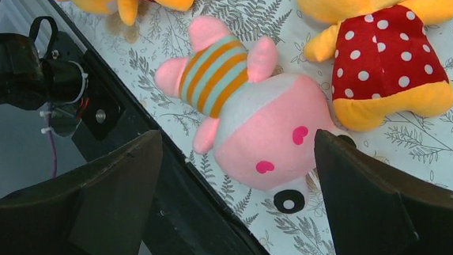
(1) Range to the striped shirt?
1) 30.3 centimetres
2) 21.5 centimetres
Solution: 1) 30.3 centimetres
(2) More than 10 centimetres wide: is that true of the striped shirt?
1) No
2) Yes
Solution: 1) No
